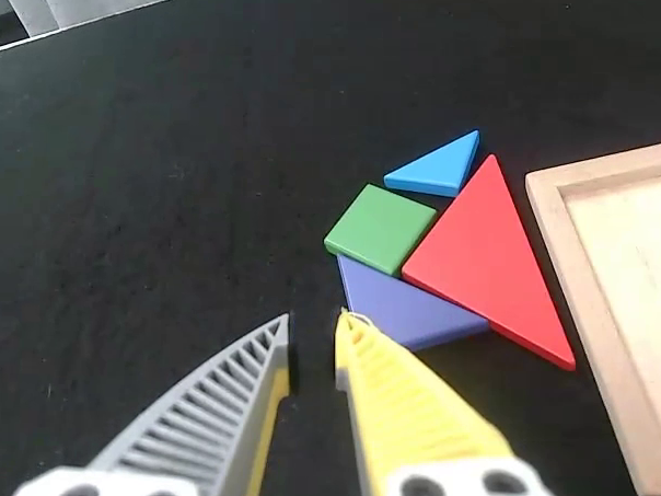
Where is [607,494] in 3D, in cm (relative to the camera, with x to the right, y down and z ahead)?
(8.3, 7.4, 15.1)

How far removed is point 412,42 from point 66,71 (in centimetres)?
24.8

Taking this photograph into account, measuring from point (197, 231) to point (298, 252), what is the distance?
5.7cm

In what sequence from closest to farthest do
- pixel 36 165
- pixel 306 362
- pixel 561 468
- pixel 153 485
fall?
pixel 153 485 → pixel 561 468 → pixel 306 362 → pixel 36 165

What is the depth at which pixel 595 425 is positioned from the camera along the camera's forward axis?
16.1 centimetres

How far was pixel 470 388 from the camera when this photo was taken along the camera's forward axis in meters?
0.176

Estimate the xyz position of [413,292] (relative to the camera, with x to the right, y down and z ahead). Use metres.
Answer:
(0.031, 0.017, 0.190)

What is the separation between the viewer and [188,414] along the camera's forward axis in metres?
0.093

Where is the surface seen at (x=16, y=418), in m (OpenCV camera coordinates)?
(-0.137, 0.075, 0.216)

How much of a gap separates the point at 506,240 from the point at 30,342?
0.221 meters

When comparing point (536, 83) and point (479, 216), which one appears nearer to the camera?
point (479, 216)

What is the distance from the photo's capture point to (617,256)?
185 mm

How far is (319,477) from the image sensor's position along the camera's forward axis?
0.569ft

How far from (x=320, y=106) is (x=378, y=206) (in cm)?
8.9

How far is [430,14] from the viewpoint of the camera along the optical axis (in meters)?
0.292

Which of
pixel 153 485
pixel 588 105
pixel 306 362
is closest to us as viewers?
pixel 153 485

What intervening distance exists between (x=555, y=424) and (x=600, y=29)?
0.198 m

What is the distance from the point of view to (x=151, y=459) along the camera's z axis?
8.2 cm

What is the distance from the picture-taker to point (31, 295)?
25.2 centimetres

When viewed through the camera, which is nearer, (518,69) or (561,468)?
(561,468)

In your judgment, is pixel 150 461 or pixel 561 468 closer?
pixel 150 461

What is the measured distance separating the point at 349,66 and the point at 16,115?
237mm

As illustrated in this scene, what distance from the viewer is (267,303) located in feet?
0.708
